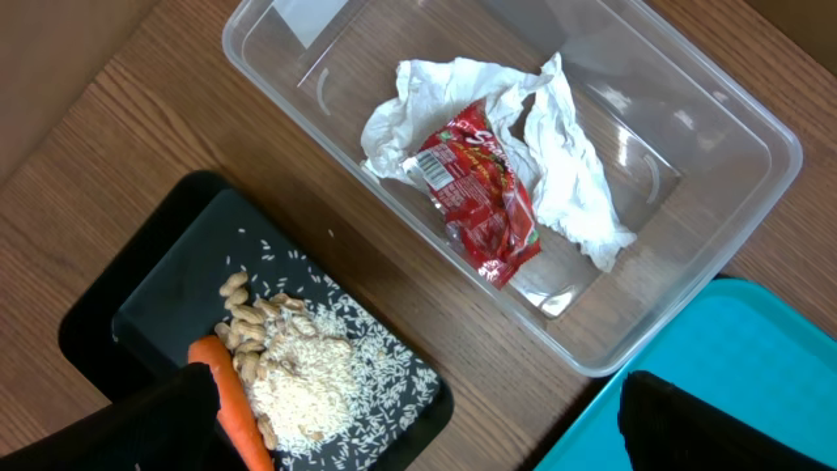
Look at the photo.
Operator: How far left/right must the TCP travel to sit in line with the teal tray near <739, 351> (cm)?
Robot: right 25.3 cm
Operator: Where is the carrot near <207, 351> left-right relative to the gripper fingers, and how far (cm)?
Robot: left 16.7 cm
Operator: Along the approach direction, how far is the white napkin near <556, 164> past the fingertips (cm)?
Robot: 23.7 cm
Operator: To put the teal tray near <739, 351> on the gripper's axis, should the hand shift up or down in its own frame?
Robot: down
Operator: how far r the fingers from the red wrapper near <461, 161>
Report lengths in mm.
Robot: 222 mm
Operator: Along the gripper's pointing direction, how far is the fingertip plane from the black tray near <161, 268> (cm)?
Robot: 23.7 cm
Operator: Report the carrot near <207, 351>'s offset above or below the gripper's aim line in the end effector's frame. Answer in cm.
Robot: down 15.4 cm
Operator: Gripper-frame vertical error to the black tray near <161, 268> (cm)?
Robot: down 11.0 cm
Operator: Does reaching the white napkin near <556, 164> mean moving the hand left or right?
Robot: right
